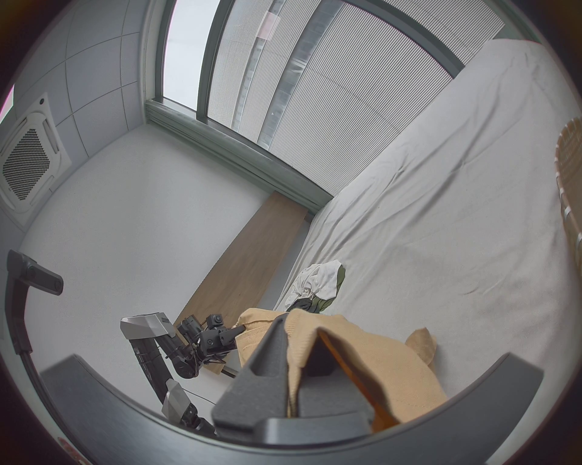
How far into the scene is point (165, 216), counting from the camera? Tell me briefly. The depth is 1.042 metres.
Tell me which of point (259, 279) and point (427, 312) is more distant from the lens. Tell me briefly. Point (259, 279), I'd say.
Which one is less deep in the scene, point (398, 314) or point (288, 127)? Tell me briefly. Pretty sure it's point (398, 314).
Depth to point (210, 192), please. Tell me briefly. Its depth is about 1.306 metres.
Point (249, 218) is how far from the camera? Tell me briefly. The depth is 1.348 metres.
